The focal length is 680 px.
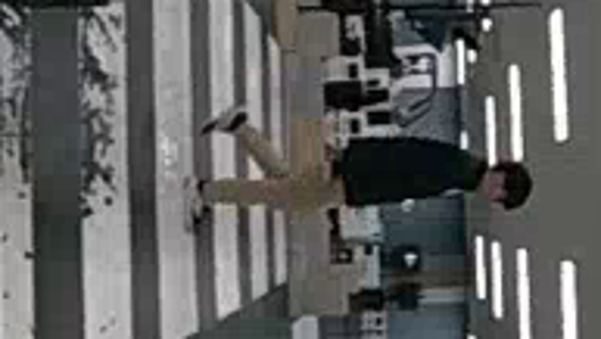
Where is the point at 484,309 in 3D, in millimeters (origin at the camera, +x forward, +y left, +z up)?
(11718, -3276, -2497)

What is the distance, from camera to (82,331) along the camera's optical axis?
7.878ft

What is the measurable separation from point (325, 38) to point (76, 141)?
15.576ft

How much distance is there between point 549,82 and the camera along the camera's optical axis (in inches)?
268.88

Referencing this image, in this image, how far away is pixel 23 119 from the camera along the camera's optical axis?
2104 mm

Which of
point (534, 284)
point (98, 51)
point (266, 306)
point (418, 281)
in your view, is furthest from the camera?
point (418, 281)

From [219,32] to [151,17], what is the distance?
1.217m

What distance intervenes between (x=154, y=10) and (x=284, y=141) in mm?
3377

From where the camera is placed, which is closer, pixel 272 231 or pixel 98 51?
pixel 98 51

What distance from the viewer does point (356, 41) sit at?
9.338 metres

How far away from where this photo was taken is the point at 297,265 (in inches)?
263.47

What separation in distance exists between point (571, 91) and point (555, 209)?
1.303m

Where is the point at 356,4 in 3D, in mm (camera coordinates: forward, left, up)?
(8832, -743, 2138)

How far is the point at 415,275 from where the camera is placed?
516.72 inches

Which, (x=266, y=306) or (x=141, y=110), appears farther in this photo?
(x=266, y=306)

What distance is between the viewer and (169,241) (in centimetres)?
329.6

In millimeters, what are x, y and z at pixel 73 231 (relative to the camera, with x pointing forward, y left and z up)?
(2372, 767, -214)

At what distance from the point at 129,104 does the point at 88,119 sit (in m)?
0.387

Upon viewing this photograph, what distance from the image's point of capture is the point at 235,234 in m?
4.581

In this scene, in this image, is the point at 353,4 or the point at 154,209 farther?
the point at 353,4

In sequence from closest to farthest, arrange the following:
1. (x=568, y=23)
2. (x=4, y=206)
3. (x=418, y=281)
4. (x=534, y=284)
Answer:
(x=4, y=206) < (x=568, y=23) < (x=534, y=284) < (x=418, y=281)

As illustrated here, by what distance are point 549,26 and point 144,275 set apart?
5.278 meters

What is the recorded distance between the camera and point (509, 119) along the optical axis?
9.034 m
